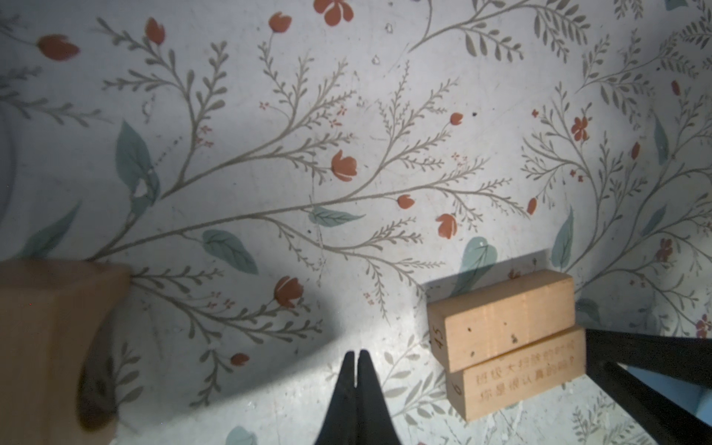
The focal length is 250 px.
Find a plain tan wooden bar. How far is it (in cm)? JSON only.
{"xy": [485, 322], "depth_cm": 11.2}
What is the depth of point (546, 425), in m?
0.147
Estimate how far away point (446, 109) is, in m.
0.116
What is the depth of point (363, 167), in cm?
10.8
